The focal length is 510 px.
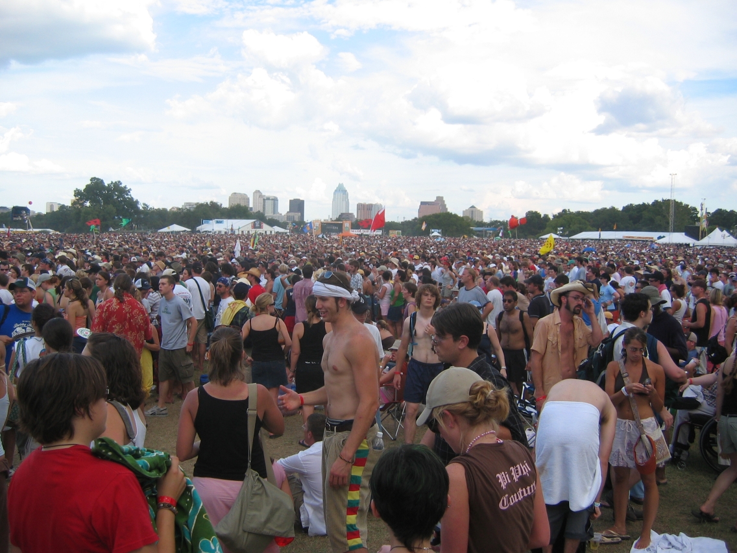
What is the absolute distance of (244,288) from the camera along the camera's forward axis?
737 centimetres

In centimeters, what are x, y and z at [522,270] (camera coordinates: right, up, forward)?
(492, 20, 1642)

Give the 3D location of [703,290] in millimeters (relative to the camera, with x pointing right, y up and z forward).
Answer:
(5905, -246, 9070)

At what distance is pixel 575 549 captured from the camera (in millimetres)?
3090

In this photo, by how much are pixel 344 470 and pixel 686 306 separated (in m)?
10.9

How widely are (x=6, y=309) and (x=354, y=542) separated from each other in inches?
200

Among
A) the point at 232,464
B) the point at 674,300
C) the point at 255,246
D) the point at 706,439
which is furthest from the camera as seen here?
the point at 255,246

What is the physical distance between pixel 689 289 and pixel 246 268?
481 inches

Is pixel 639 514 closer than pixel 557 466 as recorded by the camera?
No

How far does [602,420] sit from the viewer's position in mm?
3119

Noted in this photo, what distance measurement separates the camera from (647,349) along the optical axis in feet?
13.9

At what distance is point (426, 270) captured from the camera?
11.5 metres

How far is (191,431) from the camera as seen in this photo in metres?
2.96

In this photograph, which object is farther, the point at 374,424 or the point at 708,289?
the point at 708,289

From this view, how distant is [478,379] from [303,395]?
5.10 ft

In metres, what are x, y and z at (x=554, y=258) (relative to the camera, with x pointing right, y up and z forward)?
(6.64, 0.66, 18.38)

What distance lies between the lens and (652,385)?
3922mm

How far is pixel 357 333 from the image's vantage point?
3264 mm

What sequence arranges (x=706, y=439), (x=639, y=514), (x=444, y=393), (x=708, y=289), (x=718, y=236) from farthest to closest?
1. (x=718, y=236)
2. (x=708, y=289)
3. (x=706, y=439)
4. (x=639, y=514)
5. (x=444, y=393)

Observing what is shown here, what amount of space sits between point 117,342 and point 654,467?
378cm

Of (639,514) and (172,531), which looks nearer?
(172,531)

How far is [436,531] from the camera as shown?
246 centimetres

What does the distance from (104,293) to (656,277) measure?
9005 millimetres
